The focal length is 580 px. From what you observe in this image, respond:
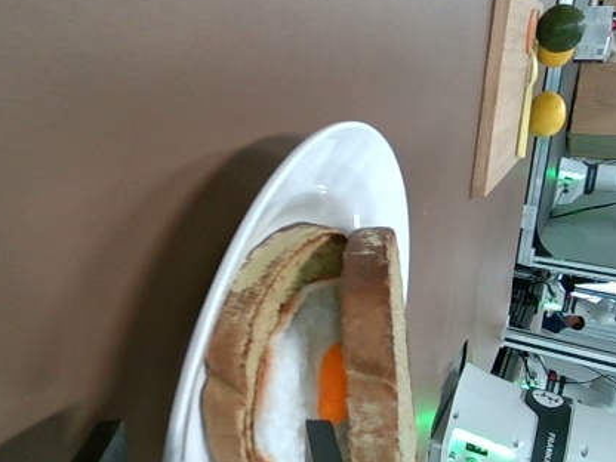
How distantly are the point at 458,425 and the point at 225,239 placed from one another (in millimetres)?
629

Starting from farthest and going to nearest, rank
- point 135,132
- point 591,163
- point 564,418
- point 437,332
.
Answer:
1. point 591,163
2. point 564,418
3. point 437,332
4. point 135,132

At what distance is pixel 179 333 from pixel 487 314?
94.5cm

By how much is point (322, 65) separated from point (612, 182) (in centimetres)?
247.7

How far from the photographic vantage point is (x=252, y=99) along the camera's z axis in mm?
220

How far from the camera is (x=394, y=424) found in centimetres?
20.7

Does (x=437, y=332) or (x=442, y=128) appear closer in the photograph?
(x=442, y=128)

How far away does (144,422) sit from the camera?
190mm

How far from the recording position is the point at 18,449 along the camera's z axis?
143 millimetres

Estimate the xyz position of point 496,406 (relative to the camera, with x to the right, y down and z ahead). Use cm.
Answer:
(24.0, 22.5, 75.9)

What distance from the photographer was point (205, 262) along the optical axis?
0.209 m

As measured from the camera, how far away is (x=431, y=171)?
0.504m

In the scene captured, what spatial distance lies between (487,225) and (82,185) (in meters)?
0.793

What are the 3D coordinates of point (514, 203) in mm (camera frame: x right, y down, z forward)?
(391, -52, 1137)

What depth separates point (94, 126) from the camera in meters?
0.149

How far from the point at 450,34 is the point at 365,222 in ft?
0.866

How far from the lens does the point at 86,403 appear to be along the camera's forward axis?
16.3 centimetres

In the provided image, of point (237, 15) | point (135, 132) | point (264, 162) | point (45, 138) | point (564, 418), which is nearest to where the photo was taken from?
point (45, 138)

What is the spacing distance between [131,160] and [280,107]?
0.306 feet

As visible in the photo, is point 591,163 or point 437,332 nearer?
point 437,332

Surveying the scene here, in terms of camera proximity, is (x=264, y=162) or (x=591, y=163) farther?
(x=591, y=163)

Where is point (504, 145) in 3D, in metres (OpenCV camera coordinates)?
(0.249, -0.109, 0.762)

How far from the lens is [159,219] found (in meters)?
0.180
